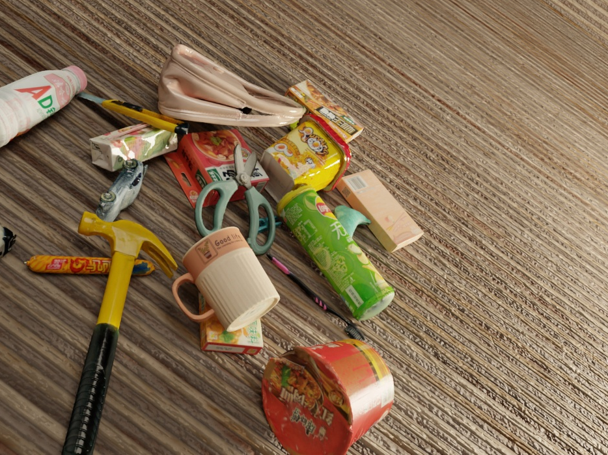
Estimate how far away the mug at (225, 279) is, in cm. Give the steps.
Edges: (196, 242), (246, 326)
Real size parallel to the image plane ≈ 12.1 cm
Apparent size = √((246 − 196)² + (326 − 242)²) = 98 px
Focal length ≈ 600 px
Depth = focal length × real size / apparent size = 600 × 12.1 / 98 = 74.1 cm
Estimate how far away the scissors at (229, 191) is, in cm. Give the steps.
Edges: (254, 153), (254, 253)
Real size parallel to the image plane ≈ 14.8 cm
Apparent size = 253 − 153 = 100 px
Depth = focal length × real size / apparent size = 600 × 14.8 / 100 = 88.8 cm
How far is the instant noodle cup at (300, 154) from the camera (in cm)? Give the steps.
Edges: (273, 199), (343, 143)
Real size parallel to the image plane ≈ 14.7 cm
Apparent size = √((343 − 273)² + (199 − 143)²) = 90 px
Depth = focal length × real size / apparent size = 600 × 14.7 / 90 = 98.0 cm
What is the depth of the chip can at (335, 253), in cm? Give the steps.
Edges: (289, 191), (380, 311)
Real size parallel to the image plane ≈ 22.8 cm
Apparent size = √((380 − 289)² + (311 − 191)²) = 151 px
Depth = focal length × real size / apparent size = 600 × 22.8 / 151 = 90.6 cm
